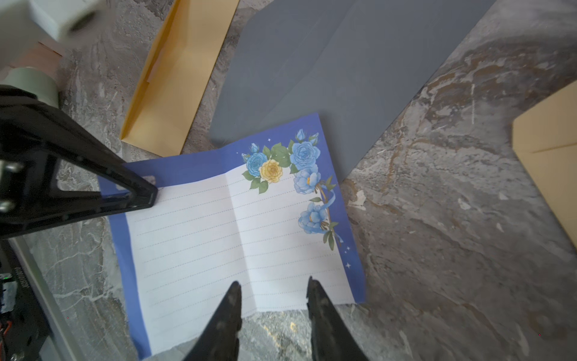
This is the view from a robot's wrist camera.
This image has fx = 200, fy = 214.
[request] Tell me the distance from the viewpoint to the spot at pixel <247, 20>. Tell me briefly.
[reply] About 22.5 centimetres.
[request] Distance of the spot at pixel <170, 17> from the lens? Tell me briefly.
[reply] About 26.6 centimetres from the camera.
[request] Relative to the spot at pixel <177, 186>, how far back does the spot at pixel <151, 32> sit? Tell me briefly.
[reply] 12.9 centimetres.
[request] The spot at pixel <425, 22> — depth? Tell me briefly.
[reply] Depth: 15.5 centimetres.
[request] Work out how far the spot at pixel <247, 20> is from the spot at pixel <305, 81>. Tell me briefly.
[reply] 11.0 centimetres
